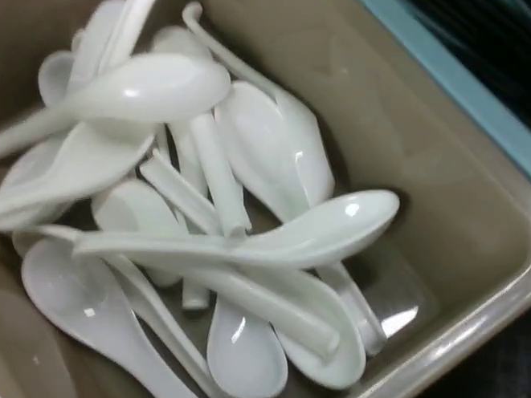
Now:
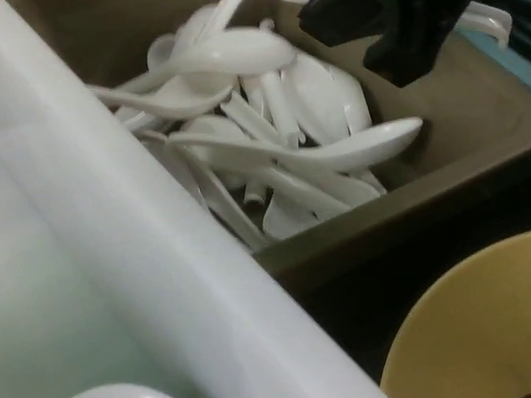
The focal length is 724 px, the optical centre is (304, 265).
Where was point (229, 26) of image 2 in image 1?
[141, 40]
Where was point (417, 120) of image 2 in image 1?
[392, 197]
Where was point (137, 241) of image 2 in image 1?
out of view
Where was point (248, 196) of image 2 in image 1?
[187, 302]
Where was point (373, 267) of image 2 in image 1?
out of view
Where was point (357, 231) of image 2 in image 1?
out of view
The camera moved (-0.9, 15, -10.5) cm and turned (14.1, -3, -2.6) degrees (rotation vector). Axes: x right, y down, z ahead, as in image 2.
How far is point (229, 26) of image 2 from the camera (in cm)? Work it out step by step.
In image 1: (141, 40)
Lens distortion: small
Without the rotation = (141, 40) rotated by (-14.1, 3, 2.6) degrees = (193, 220)
Disparity in y = 220 - 26 = 194 px
Pixels from centre = 220 - 265 = -45 px
Depth = (focal length * move down - pixels from centre * move ahead) / disparity = (724 * 15 - (-45) * (-10.5)) / 194 = (10860 - 472.5) / 194 = 10387.5 / 194 = 53.5 cm
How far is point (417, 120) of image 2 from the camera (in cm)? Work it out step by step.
In image 1: (392, 197)
Lens distortion: small
Without the rotation = (392, 197) rotated by (-14.1, 3, 2.6) degrees = (431, 381)
Disparity in y = 381 - 120 = 261 px
Pixels from centre = 381 - 265 = 116 px
Depth = (focal length * move down - pixels from centre * move ahead) / disparity = (724 * 15 - 116 * (-10.5)) / 261 = (10860 - (-1218)) / 261 = 12078 / 261 = 46.3 cm
